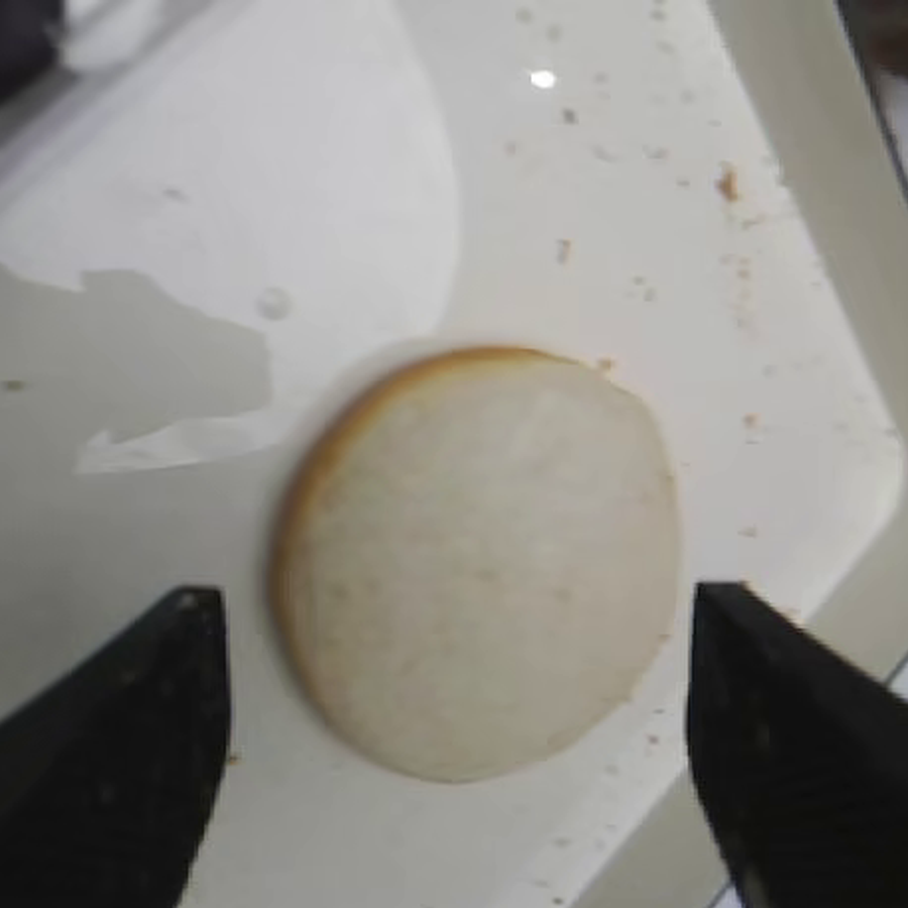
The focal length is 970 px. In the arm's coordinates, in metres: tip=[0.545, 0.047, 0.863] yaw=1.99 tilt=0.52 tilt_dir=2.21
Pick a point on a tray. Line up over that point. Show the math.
Tray: at (76, 397)
Spot straight below the gripper: (266, 491)
Error right in the picture ≈ -0.031 m
Error up in the picture ≈ 0.023 m
Picture right, in the arm's axes = (cos(yaw), sin(yaw)) = (cos(1.99), sin(1.99)) = (-0.407, 0.913)
Picture up, in the arm's axes = (-sin(yaw), cos(yaw)) = (-0.913, -0.407)
Move = error right · picture right + error up · picture up = -0.031 · (-0.407, 0.913) + 0.023 · (-0.913, -0.407) = (-0.008, -0.038) m
Goal = tip + move = (0.545, 0.047) + (-0.008, -0.038) = (0.537, 0.009) m
Length of the move = √((-0.008)² + (-0.038)²) = 0.039 m
Lined up before the move (within 0.02 m)? 0.039 ≥ 0.02, so no
